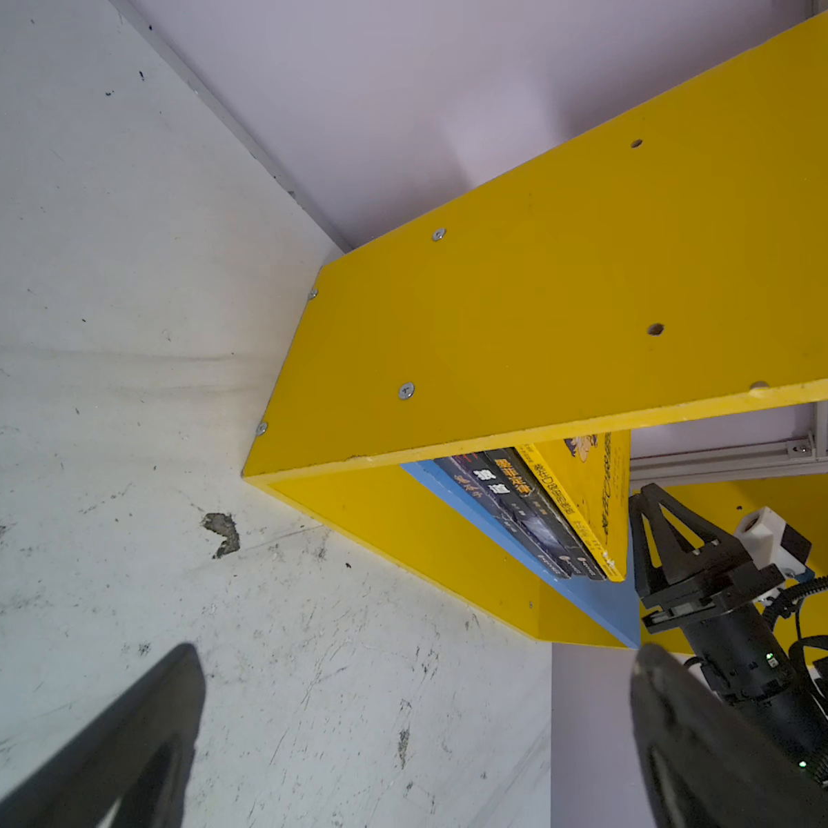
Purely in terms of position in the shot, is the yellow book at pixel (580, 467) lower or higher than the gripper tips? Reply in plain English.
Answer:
The yellow book at pixel (580, 467) is higher in the shot.
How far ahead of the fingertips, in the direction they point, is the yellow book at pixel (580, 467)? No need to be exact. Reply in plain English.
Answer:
The remaining forward travel before the fingers are even with the yellow book at pixel (580, 467) is 199 mm.
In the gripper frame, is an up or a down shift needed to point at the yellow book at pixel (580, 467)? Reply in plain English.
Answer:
For pointing at the yellow book at pixel (580, 467), the required vertical shift in the gripper frame is down.
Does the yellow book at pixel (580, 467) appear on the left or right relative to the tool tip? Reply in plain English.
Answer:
To line up with the yellow book at pixel (580, 467), the gripper must shift right.
